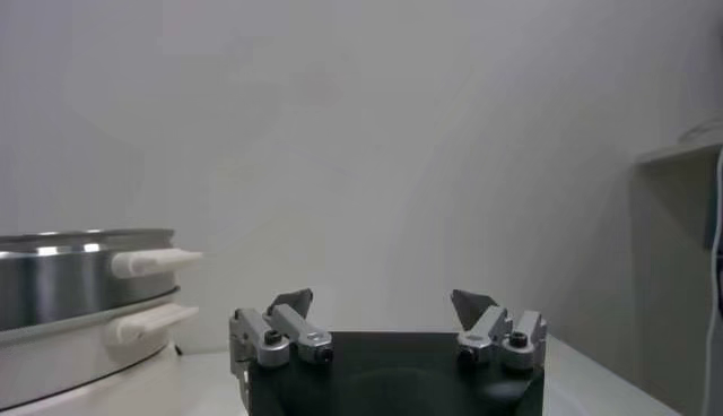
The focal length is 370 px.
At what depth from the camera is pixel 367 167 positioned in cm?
69.6

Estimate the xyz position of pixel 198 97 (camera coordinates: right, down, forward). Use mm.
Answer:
(-323, -215, 708)

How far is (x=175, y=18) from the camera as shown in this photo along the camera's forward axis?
0.72 metres

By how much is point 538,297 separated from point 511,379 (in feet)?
2.03

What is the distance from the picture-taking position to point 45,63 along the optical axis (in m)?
0.72

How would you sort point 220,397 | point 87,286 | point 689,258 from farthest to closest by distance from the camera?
point 689,258 → point 220,397 → point 87,286

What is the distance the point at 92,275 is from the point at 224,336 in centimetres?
40.4

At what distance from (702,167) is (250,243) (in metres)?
0.87

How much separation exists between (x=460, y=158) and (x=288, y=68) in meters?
0.37

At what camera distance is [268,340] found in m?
0.14

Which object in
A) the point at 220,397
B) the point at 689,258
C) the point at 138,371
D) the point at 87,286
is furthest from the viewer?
the point at 689,258

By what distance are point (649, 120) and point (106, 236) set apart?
0.88 meters

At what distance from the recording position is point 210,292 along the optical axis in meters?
0.69

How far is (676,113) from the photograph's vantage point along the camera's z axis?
702 millimetres

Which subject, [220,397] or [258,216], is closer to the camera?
[220,397]

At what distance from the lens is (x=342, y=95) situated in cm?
70.3

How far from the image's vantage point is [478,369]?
0.14 metres

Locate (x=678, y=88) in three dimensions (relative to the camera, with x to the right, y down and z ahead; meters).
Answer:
(0.600, -0.232, 0.704)

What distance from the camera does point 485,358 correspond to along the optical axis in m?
0.14

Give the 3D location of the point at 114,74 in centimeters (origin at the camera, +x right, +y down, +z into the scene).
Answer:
(-49.0, -26.4, 71.5)

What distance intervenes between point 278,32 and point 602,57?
627mm

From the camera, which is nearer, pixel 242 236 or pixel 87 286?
pixel 87 286

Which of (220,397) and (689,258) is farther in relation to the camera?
(689,258)
